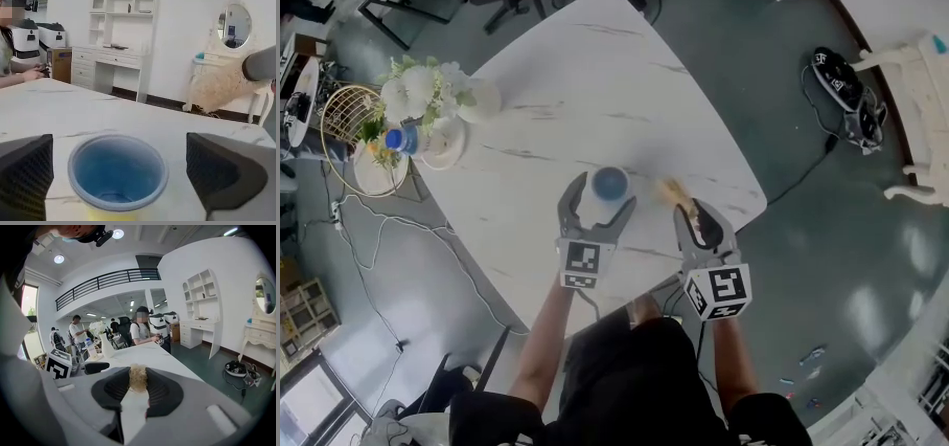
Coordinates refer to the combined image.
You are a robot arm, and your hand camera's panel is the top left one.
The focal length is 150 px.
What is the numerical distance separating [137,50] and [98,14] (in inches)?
32.36

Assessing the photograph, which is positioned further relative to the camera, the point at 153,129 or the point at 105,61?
the point at 105,61

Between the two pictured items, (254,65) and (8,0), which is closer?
(254,65)

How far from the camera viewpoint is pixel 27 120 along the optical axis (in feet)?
0.86

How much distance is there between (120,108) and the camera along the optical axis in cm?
38.7

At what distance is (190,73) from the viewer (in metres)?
2.03

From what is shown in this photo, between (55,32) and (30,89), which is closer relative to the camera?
(30,89)

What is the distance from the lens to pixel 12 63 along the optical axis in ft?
2.50

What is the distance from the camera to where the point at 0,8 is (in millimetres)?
453

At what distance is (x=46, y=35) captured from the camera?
1.83 metres

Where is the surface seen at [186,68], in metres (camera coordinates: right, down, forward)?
(0.686, -0.555, 2.022)

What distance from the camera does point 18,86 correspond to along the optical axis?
15.22 inches

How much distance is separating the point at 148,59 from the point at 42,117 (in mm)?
1764

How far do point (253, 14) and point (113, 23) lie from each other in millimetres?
2028

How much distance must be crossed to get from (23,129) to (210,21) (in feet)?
7.22

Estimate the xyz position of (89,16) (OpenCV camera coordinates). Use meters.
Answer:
(-0.716, -1.373, 1.861)

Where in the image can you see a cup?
(116, 173)

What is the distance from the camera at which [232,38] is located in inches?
66.90
